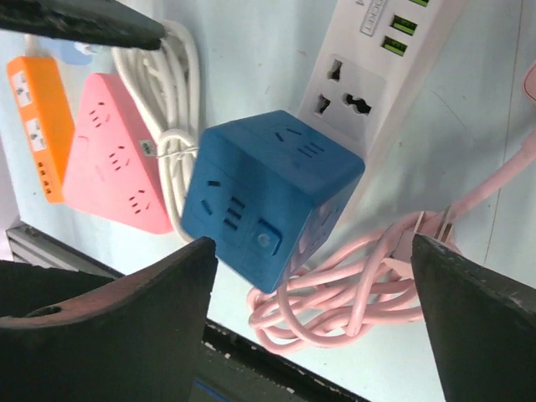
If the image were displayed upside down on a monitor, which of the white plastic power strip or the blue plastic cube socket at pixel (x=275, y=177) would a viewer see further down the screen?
The white plastic power strip.
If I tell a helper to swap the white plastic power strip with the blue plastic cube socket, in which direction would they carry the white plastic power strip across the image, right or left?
Left.
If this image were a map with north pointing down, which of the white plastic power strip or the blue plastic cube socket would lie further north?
The blue plastic cube socket.
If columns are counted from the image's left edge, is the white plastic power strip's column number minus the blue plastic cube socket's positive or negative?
Positive.
